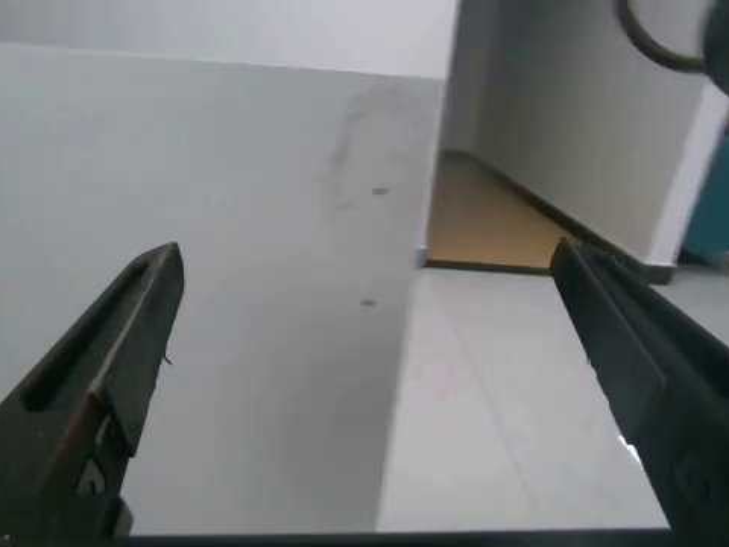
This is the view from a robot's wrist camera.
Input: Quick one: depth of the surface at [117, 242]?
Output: 324 millimetres
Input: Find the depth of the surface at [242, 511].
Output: 425 millimetres
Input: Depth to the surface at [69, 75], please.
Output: 283 millimetres
